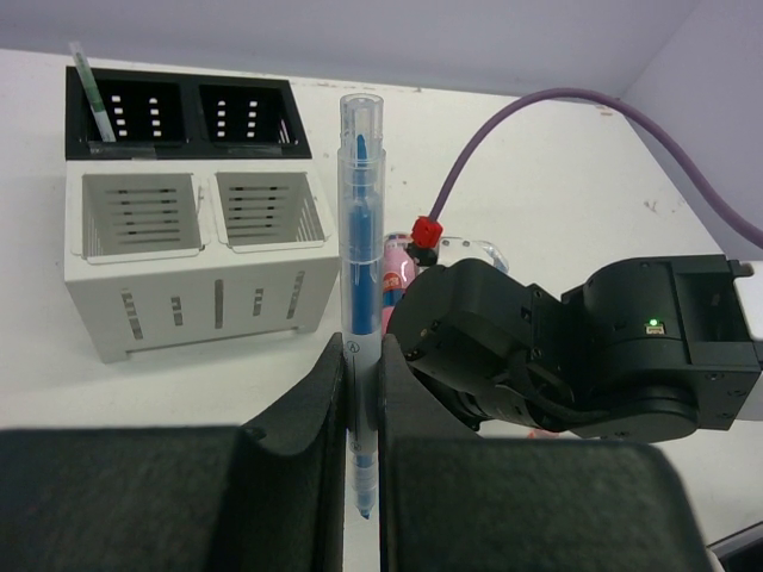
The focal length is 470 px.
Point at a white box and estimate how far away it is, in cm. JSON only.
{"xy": [188, 250], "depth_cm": 32.5}
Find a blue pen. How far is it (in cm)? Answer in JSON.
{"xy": [361, 154], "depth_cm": 10.0}
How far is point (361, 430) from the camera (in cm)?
13.2
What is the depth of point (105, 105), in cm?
40.5
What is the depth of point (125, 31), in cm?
60.1
